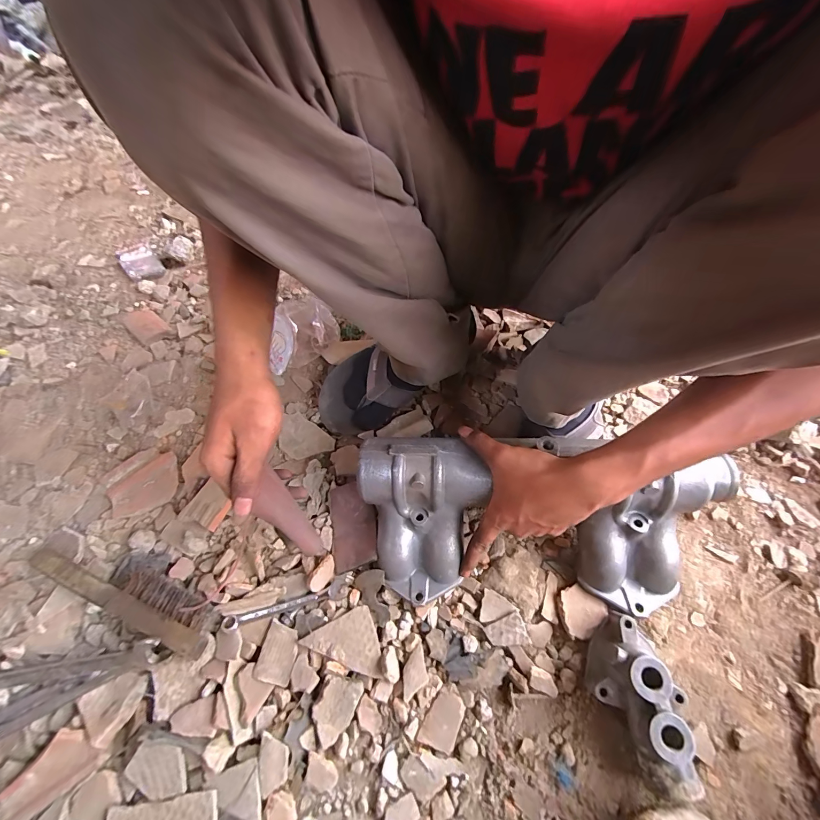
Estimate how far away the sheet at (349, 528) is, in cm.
41.4
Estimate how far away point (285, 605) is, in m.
0.361
